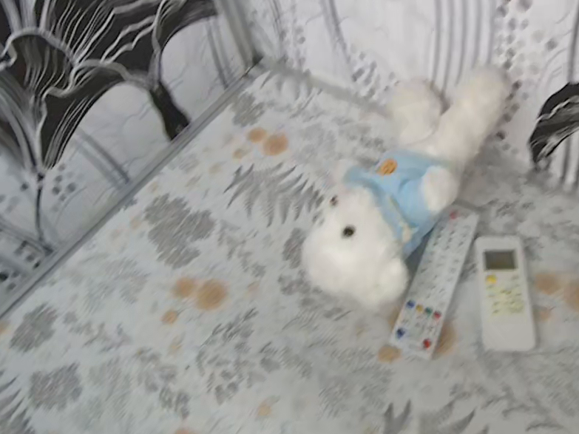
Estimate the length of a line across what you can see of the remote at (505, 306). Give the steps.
Actual size ≈ 12.6 cm
Edges: (500, 236), (509, 350)
Size in the image = √((509 − 500)² + (350 − 236)²) = 114 px
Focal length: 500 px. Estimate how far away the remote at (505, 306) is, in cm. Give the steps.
Depth = focal length × actual size / size in the image = 500 × 12.6 / 114 = 55.3 cm
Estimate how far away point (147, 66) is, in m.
0.764
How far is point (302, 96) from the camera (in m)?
0.804
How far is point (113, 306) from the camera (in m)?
0.633
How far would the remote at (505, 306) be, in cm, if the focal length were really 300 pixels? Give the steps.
Depth = focal length × actual size / size in the image = 300 × 12.6 / 114 = 33.2 cm
